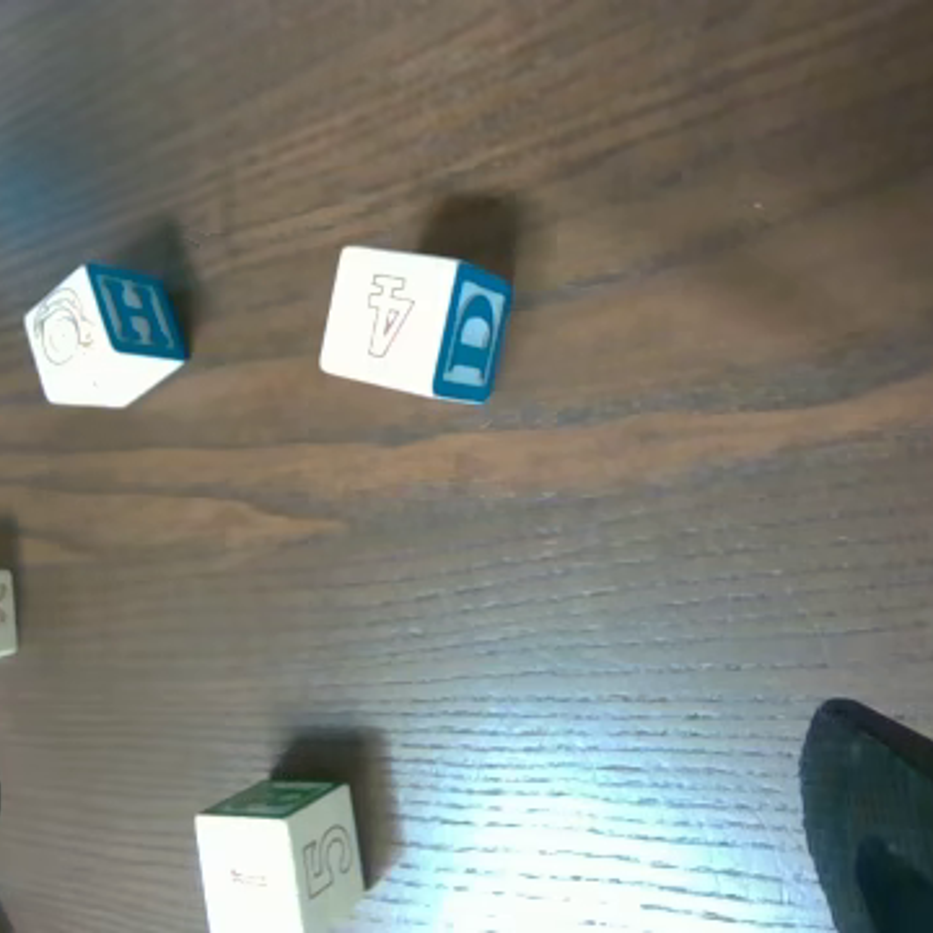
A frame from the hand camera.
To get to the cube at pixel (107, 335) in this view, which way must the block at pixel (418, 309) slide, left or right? Left
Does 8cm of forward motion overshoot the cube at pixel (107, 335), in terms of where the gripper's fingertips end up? No
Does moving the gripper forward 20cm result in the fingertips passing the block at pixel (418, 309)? Yes
